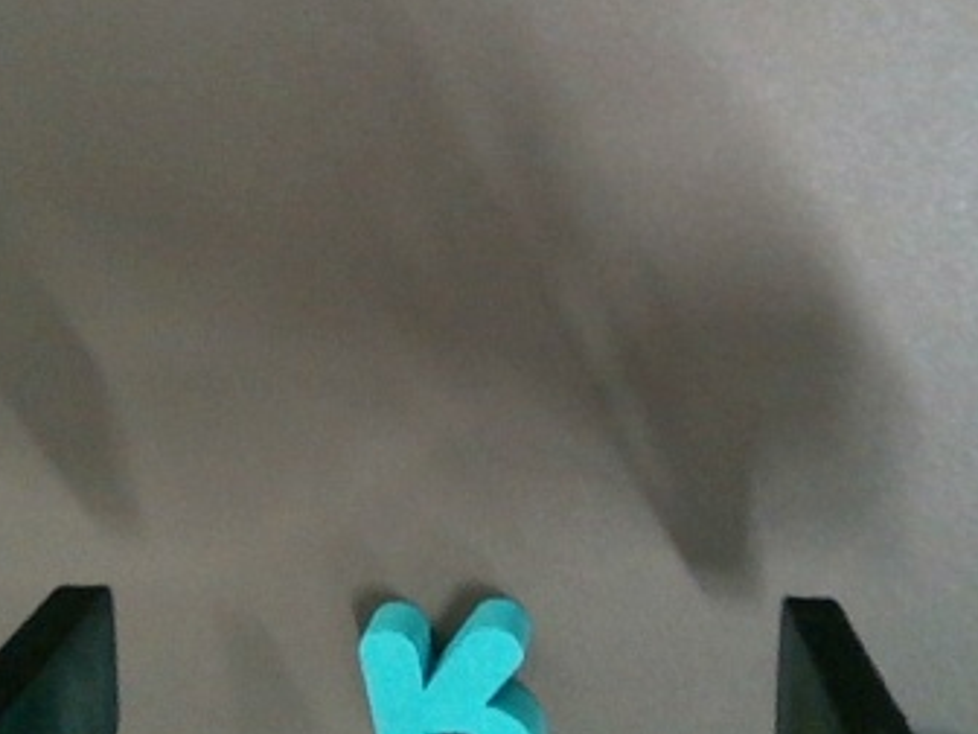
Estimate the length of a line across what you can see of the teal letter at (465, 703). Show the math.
Physical size ≈ 2.5 cm
Opposite edges: (370, 717), (531, 695)
Apparent size = √((531 − 370)² + (717 − 695)²) = 162 px
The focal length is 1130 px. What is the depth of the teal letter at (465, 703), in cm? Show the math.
Depth = focal length × physical size / apparent size = 1130 × 2.5 / 162 = 17.4 cm
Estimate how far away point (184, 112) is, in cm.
15.8
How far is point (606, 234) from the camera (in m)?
0.154
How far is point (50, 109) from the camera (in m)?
0.161
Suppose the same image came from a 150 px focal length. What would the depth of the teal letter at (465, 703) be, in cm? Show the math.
Depth = focal length × physical size / apparent size = 150 × 2.5 / 162 = 2.3 cm
